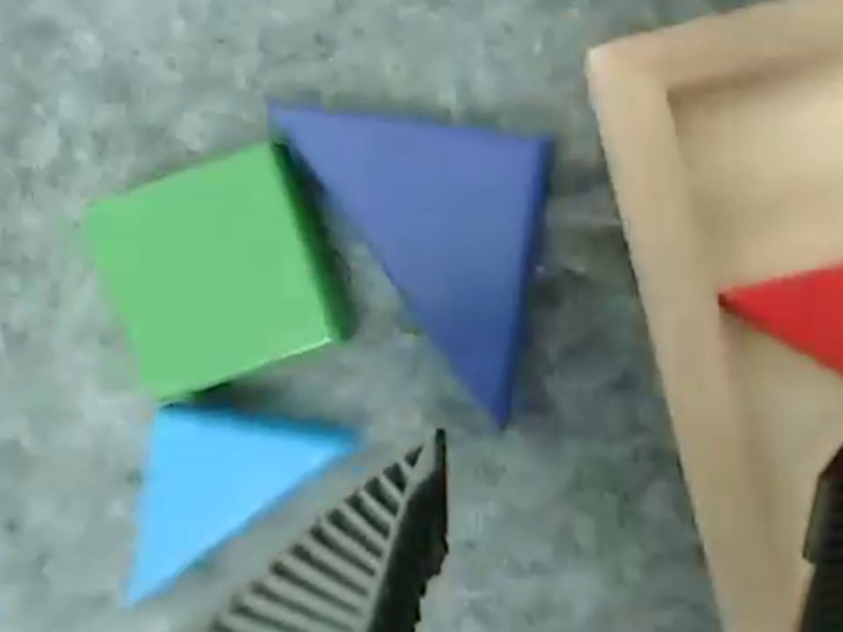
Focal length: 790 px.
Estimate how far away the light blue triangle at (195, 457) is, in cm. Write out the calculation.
True span ≈ 2.4 cm
Opposite edges: (160, 408), (244, 523)
Apparent span = √((244 − 160)² + (523 − 408)²) = 142 px
Depth = focal length × true span ÷ apparent span = 790 × 2.4 ÷ 142 = 13.4 cm
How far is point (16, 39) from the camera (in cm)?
14.2
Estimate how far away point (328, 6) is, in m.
0.139
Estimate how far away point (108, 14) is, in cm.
14.1
